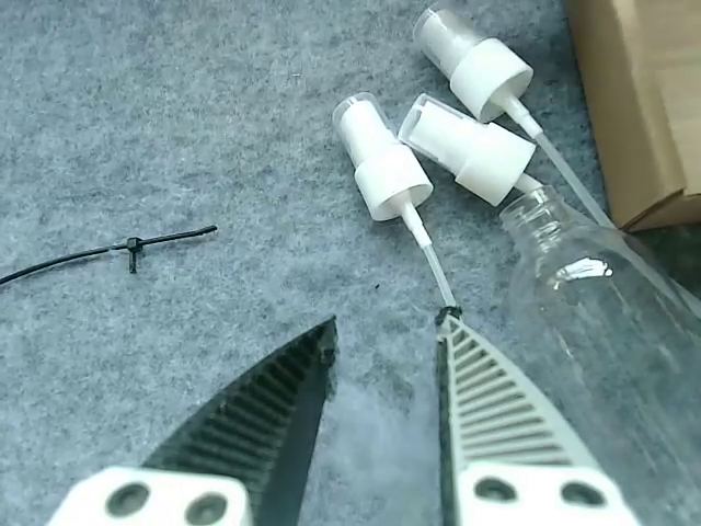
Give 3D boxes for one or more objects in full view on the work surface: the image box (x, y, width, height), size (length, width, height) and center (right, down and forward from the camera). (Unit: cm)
- white spray nozzle: [333, 93, 100, 128], [4.5, 2.1, 2.0], [1.0, -3.7, 17.5] cm

